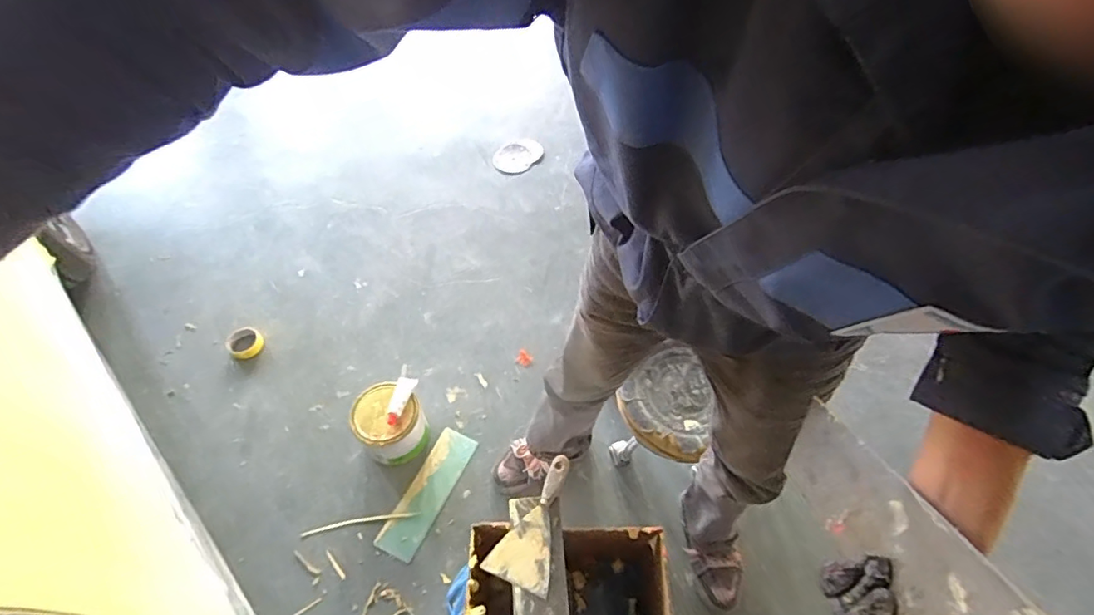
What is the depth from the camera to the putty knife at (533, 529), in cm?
91.8
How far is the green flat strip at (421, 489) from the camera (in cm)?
130.8
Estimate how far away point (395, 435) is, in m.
1.26
